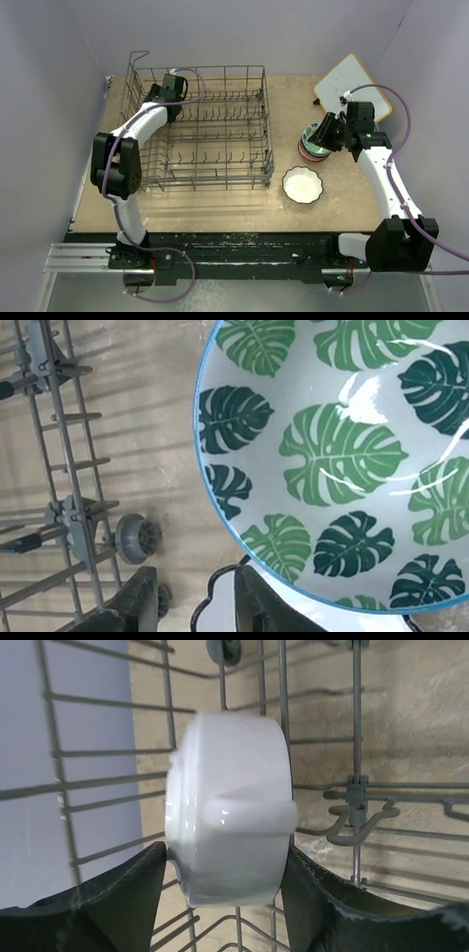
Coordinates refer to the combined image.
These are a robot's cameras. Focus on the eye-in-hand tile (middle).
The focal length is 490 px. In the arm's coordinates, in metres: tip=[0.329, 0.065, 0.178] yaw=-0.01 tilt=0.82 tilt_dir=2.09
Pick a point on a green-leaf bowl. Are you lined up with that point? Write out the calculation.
Green-leaf bowl: pixel (390, 416)
Spot straight below the gripper: (247, 543)
Gap right in the image: about 0.043 m
Gap up in the image: about 0.046 m
Image right, in the arm's axes = (cos(yaw), sin(yaw)) = (cos(-0.01), sin(-0.01)) = (1.000, -0.010)
Image up, in the arm's axes = (-sin(yaw), cos(yaw)) = (0.010, 1.000)
Move = gap right * image right + gap up * image up = 0.043 * (1.000, -0.010) + 0.046 * (0.010, 1.000) = (0.043, 0.046) m
New position = tip + move = (0.329, 0.065) + (0.043, 0.046) = (0.372, 0.111) m
Length of the move = sqrt(0.043^2 + 0.046^2) = 0.063 m
Lined up (within 0.02 m)? 0.063 >= 0.02, so no
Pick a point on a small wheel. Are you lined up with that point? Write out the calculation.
Small wheel: pixel (131, 538)
Spot straight below the gripper: (247, 543)
Gap right in the image: about -0.126 m
Gap up in the image: about -0.033 m
Image right, in the arm's axes = (cos(yaw), sin(yaw)) = (cos(-0.01), sin(-0.01)) = (1.000, -0.010)
Image up, in the arm's axes = (-sin(yaw), cos(yaw)) = (0.010, 1.000)
Move = gap right * image right + gap up * image up = -0.126 * (1.000, -0.010) + (-0.033) * (0.010, 1.000) = (-0.126, -0.032) m
New position = tip + move = (0.329, 0.065) + (-0.126, -0.032) = (0.203, 0.033) m
Length of the move = sqrt((-0.126)^2 + (-0.032)^2) = 0.130 m
Lined up (within 0.02 m)? 0.130 >= 0.02, so no
